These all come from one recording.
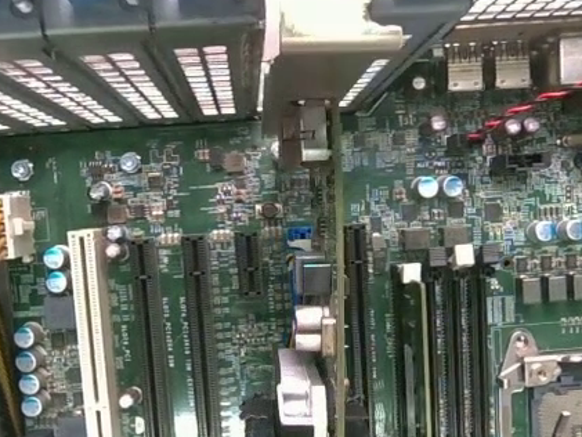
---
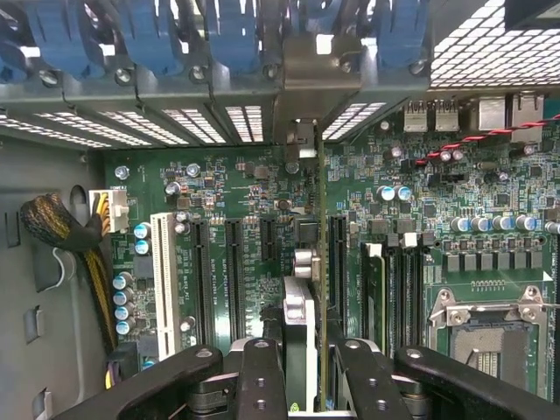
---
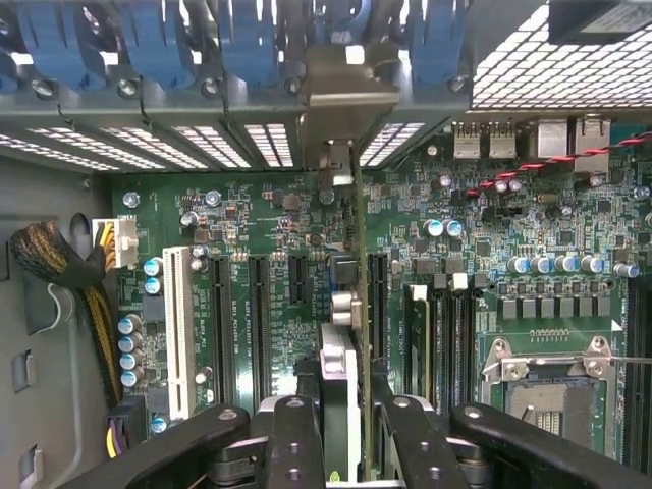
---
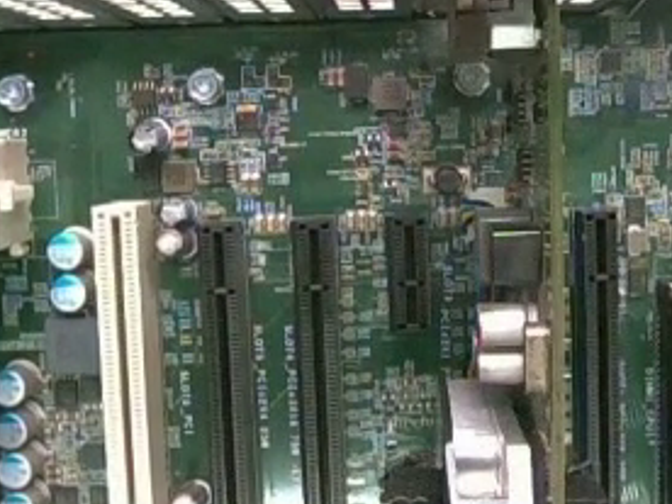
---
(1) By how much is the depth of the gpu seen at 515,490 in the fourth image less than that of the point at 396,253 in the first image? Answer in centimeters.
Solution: 8.6 centimetres.
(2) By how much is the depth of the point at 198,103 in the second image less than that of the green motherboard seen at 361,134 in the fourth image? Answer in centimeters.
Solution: 10.8 centimetres.
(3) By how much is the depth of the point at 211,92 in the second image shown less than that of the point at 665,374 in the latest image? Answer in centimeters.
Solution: 11.2 centimetres.
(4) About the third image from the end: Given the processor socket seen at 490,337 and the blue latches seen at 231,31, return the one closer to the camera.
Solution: The blue latches.
